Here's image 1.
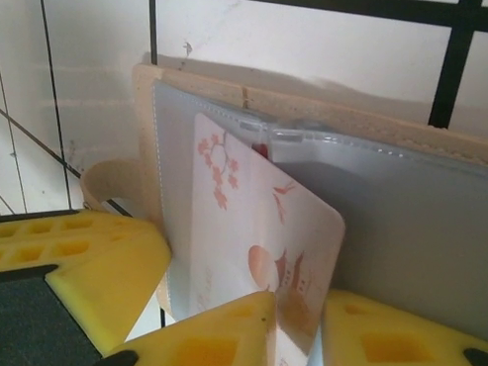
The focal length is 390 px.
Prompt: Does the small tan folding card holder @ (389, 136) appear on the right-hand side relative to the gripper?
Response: yep

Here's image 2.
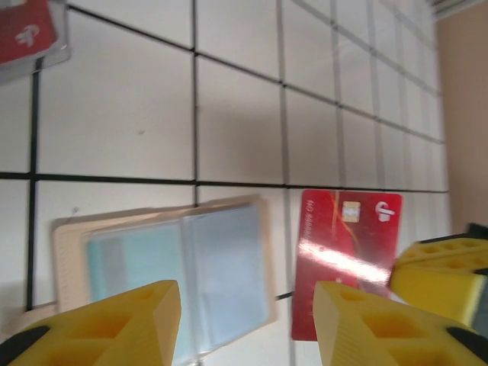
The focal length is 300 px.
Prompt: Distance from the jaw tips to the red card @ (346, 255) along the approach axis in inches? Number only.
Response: 2.2

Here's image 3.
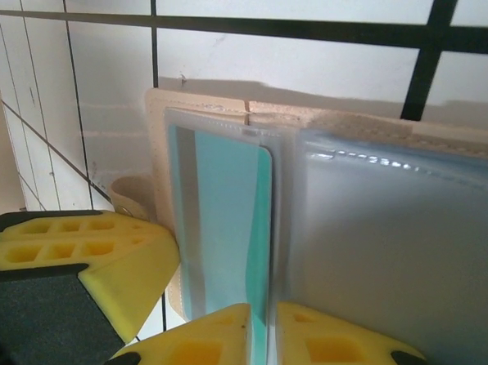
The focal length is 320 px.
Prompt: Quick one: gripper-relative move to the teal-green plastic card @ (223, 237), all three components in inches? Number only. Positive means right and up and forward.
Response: -0.5, +0.6, +0.8

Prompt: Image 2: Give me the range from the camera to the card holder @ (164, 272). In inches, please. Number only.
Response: 7.5

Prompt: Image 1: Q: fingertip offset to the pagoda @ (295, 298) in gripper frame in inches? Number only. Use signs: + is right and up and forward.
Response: +0.0, +0.2, -0.1

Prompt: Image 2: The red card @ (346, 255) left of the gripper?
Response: nope

